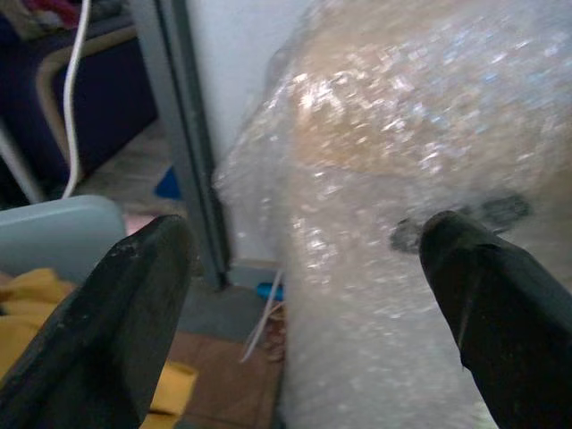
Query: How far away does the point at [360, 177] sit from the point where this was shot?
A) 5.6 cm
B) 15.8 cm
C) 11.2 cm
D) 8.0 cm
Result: B
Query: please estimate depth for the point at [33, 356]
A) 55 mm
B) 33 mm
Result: A
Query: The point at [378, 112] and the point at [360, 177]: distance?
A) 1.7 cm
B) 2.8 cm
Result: B
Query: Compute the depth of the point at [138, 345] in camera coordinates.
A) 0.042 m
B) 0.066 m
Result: B
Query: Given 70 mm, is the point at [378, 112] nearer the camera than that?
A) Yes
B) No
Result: B
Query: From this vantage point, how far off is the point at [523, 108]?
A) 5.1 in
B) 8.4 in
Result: A
